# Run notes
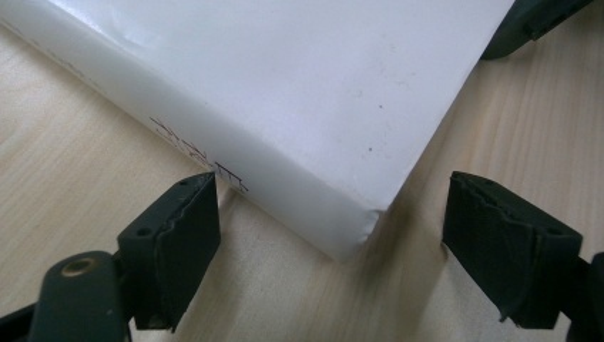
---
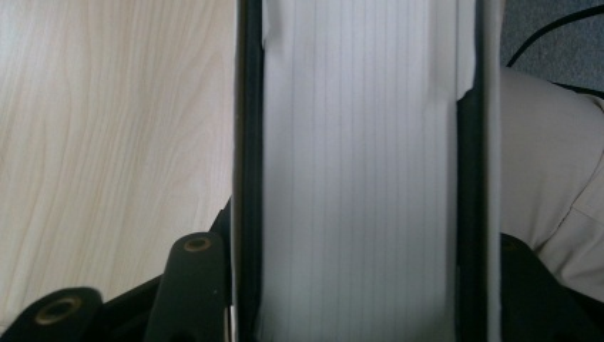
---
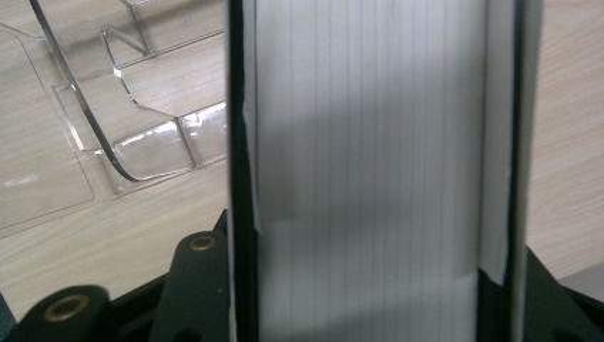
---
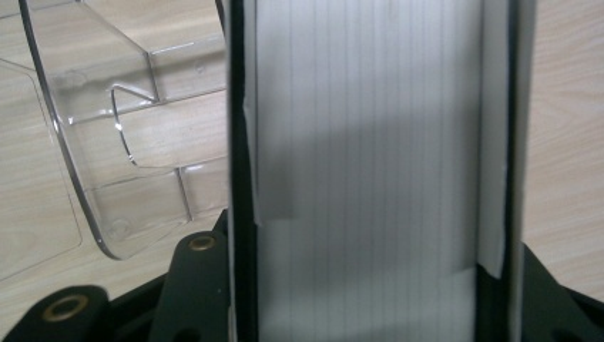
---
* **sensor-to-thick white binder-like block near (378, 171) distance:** 6 cm.
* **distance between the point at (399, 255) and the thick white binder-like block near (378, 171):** 2 cm.
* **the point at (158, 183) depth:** 26 cm.
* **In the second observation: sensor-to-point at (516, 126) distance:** 33 cm.
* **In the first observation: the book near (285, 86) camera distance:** 8 cm.
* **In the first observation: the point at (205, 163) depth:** 9 cm.
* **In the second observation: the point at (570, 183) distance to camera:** 32 cm.
